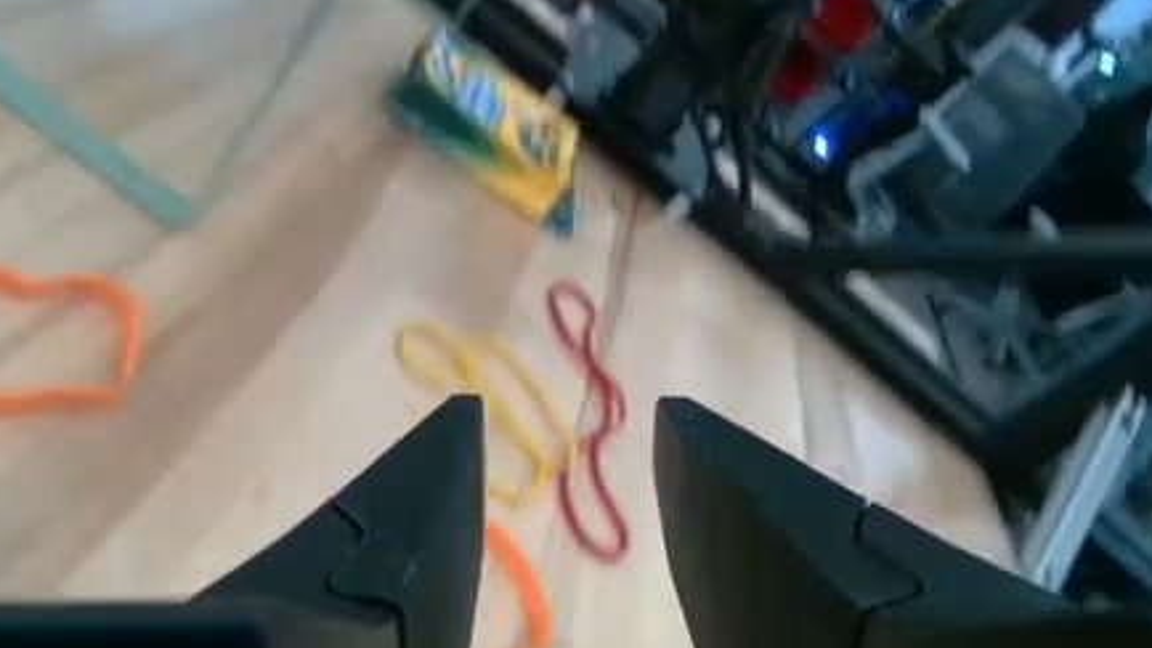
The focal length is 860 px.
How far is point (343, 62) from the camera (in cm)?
43.1
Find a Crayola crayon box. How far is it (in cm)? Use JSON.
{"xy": [463, 102], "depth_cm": 43.2}
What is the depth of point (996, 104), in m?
3.167
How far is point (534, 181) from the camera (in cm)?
43.8
